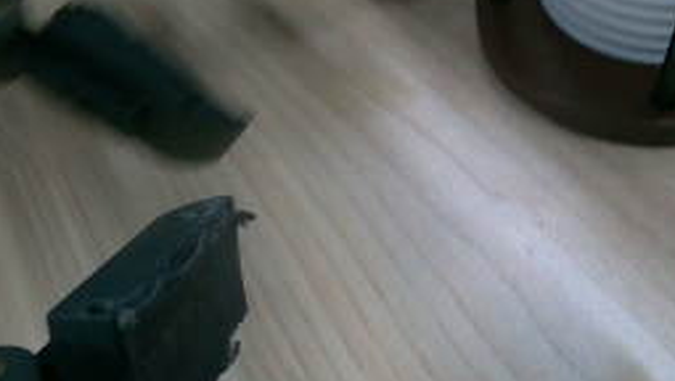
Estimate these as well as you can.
The distance between the camera and pixel (141,112) comes out to 14 cm.
Pixel (575,342) lies at roughly 13 cm from the camera.
Pixel (99,64) is at a depth of 13 cm.
Of pixel (504,1) and pixel (80,56), the more remote from the camera is pixel (504,1).
From where the picture was taken, pixel (258,152) is about 19 cm away.
